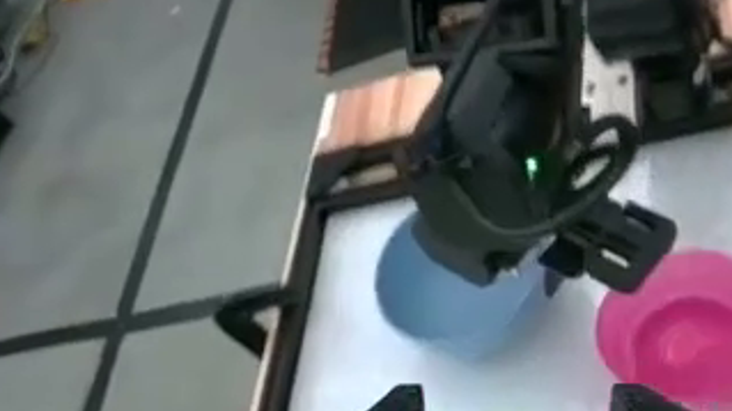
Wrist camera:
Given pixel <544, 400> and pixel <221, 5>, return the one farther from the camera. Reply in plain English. Between pixel <221, 5> and pixel <544, 400>, the one that lies farther from the camera is pixel <221, 5>.
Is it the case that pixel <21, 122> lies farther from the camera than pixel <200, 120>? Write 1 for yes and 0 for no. 1
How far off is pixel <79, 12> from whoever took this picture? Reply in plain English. The scene depth at pixel <79, 12> is 3.86 m.
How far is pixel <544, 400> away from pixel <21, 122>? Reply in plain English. The Euclidean distance from pixel <544, 400> to pixel <21, 122> measures 3.37 m.
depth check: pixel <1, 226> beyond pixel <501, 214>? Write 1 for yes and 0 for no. 1
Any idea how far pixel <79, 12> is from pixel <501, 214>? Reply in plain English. Measured in 3D, the distance from pixel <79, 12> to pixel <501, 214> is 3.91 m.
